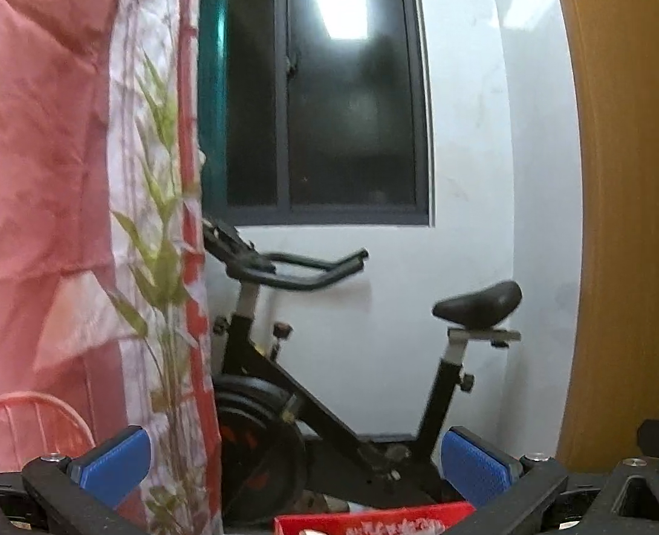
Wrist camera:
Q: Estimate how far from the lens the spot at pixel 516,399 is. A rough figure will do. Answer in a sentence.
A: From the lens, the spot at pixel 516,399 is about 4 ft away.
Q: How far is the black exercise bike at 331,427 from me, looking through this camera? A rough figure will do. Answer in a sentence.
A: The camera sees the black exercise bike at 331,427 at a depth of 4 ft.
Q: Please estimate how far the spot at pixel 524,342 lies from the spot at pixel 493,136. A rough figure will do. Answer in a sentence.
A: The distance separating the spot at pixel 524,342 and the spot at pixel 493,136 is roughly 2 ft.
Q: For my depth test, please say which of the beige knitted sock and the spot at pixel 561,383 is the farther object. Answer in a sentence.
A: I'd need a view that shows the beige knitted sock, and this one doesn't.
